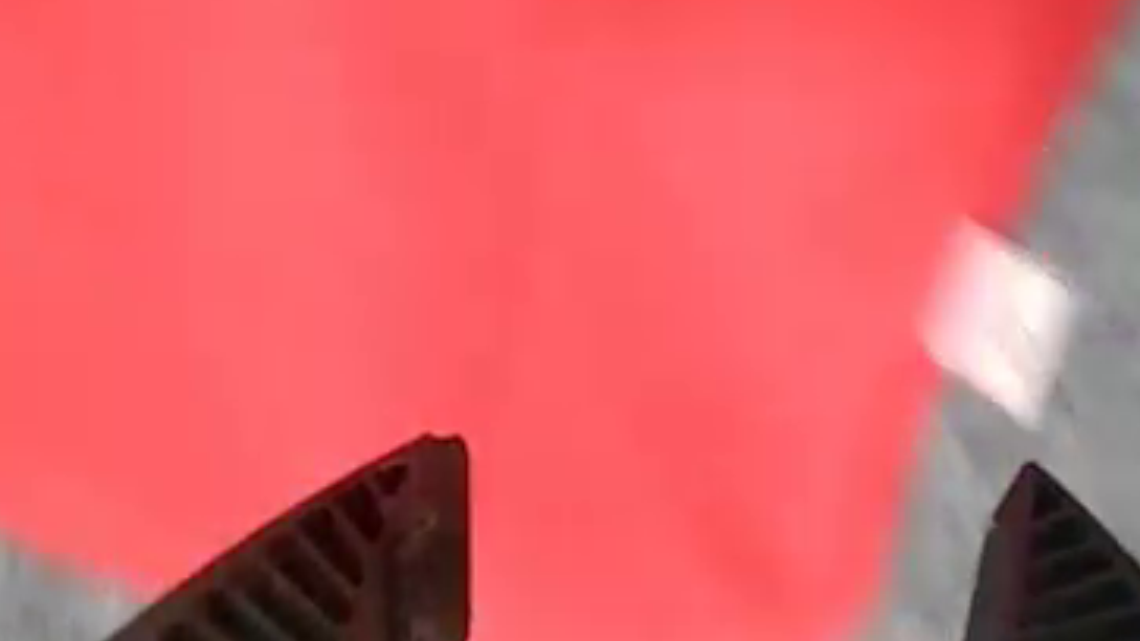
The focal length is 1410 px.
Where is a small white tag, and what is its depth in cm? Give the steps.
Position in the image: (997, 322)
Endpoints: (971, 386), (1026, 252)
Size in pixels = sqrt((1026 - 971)**2 + (386 - 252)**2) = 145 px
Physical size ~ 1.9 cm
Distance from the camera = focal length * physical size / size in pixels = 1410 * 1.9 / 145 = 18.5 cm
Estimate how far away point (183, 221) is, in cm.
20.2
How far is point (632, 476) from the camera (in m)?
0.20
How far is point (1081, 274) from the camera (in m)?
0.18
